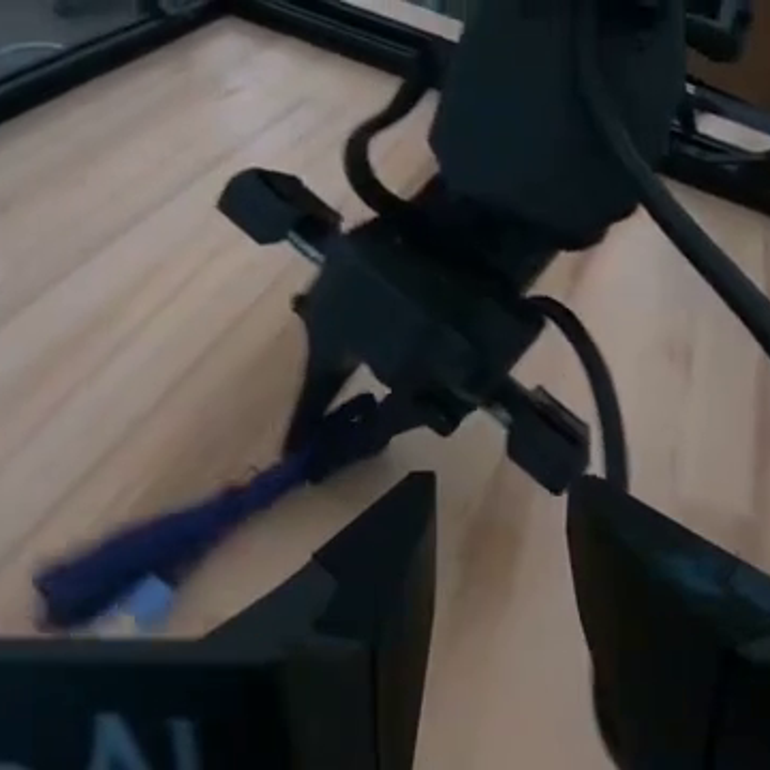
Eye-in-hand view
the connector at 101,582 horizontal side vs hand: left
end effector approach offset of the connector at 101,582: 0.13 m
